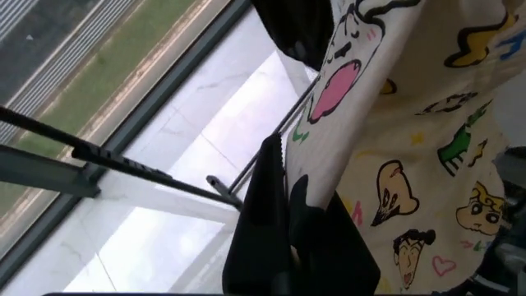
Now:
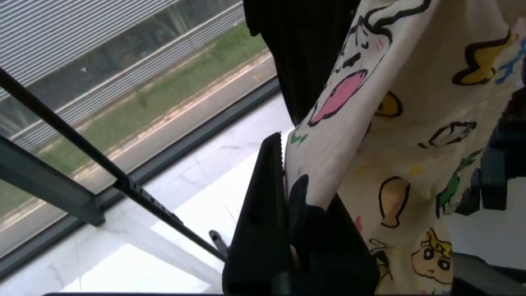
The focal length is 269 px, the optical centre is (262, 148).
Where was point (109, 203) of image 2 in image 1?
[99, 172]
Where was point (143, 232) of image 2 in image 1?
[141, 192]
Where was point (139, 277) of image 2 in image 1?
[150, 235]
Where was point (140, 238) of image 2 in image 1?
[140, 199]
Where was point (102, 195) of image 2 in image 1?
[88, 166]
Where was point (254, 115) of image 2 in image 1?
[225, 44]
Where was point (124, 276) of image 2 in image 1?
[136, 237]
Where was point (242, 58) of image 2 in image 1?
out of view
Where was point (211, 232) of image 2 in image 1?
[208, 178]
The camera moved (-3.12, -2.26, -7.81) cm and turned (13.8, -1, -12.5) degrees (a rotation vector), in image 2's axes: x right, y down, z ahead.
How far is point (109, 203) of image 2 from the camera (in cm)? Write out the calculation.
In image 1: (99, 172)
Lens distortion: small
Without the rotation = (99, 172) rotated by (-13.8, 1, 12.5) degrees = (91, 202)
Parallax in x = 91 - 109 = -18 px
Pixels from centre = 91 - 262 = -171 px
Depth = (focal length * move right - pixels from centre * move ahead) / parallax = (269 * (-3.12) - (-171) * (-7.81)) / (-18) = (-839.28 - 1335.51) / (-18) = -2174.79 / (-18) = 120.8 cm
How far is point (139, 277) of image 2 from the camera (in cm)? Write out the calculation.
In image 1: (150, 235)
Lens distortion: small
Without the rotation = (150, 235) rotated by (-13.8, 1, 12.5) degrees = (119, 283)
Parallax in x = 119 - 139 = -20 px
Pixels from centre = 119 - 262 = -143 px
Depth = (focal length * move right - pixels from centre * move ahead) / parallax = (269 * (-3.12) - (-143) * (-7.81)) / (-20) = (-839.28 - 1116.83) / (-20) = -1956.11 / (-20) = 97.8 cm
